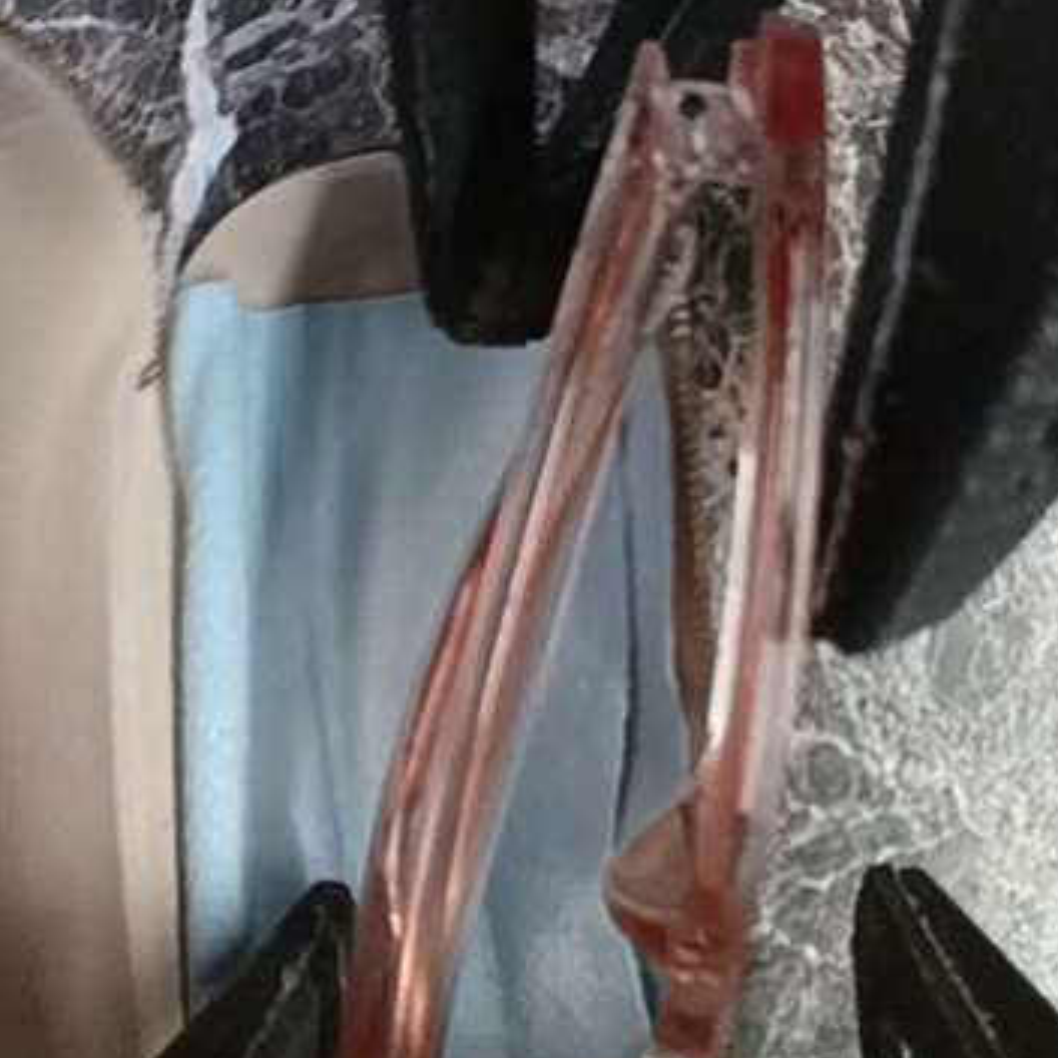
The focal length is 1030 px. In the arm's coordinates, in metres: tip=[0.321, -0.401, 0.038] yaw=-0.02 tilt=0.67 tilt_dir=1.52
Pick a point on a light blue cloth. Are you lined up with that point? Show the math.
Light blue cloth: pixel (344, 437)
Going straight down, the gripper lands at: (615, 881)
Gap right in the image ≈ -0.030 m
Gap up in the image ≈ 0.052 m
Image right, in the arm's axes = (cos(yaw), sin(yaw)) = (cos(-0.02), sin(-0.02)) = (1.000, -0.020)
Image up, in the arm's axes = (-sin(yaw), cos(yaw)) = (0.020, 1.000)
Move = gap right · image right + gap up · image up = -0.030 · (1.000, -0.020) + 0.052 · (0.020, 1.000) = (-0.029, 0.053) m
Target = tip + move = (0.321, -0.401) + (-0.029, 0.053) = (0.292, -0.348) m
Distance to move = √((-0.029)² + 0.053²) = 0.060 m
Lined up (within 0.02 m)? 0.060 ≥ 0.02, so no
